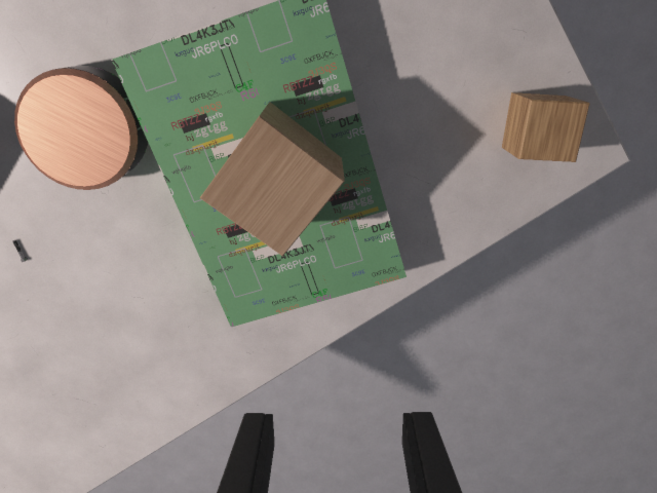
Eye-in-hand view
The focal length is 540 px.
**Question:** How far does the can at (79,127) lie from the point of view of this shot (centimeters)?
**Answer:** 37.1

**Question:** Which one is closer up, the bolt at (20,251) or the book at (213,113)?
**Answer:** book

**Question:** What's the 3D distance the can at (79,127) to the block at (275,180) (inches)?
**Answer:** 6.1

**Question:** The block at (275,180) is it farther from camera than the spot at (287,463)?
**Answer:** nope

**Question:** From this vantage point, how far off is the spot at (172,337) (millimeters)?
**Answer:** 477

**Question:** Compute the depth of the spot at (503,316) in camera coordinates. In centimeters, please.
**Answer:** 150.9

